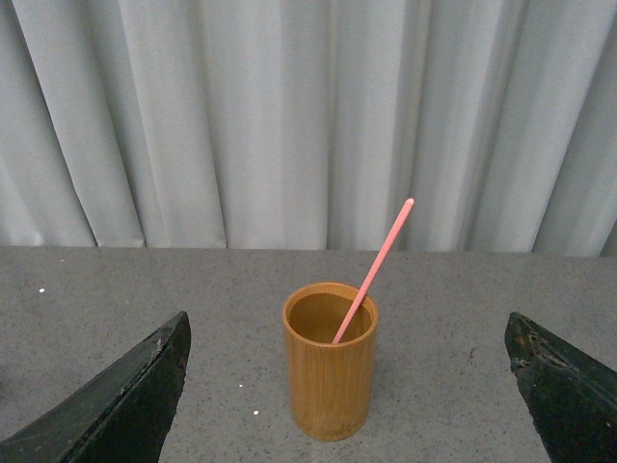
| vertical aim offset for the holder seen at (331,359), gripper frame | 16.8 cm down |
| fingers to the holder seen at (331,359) forward along the gripper's axis | 14.0 cm |
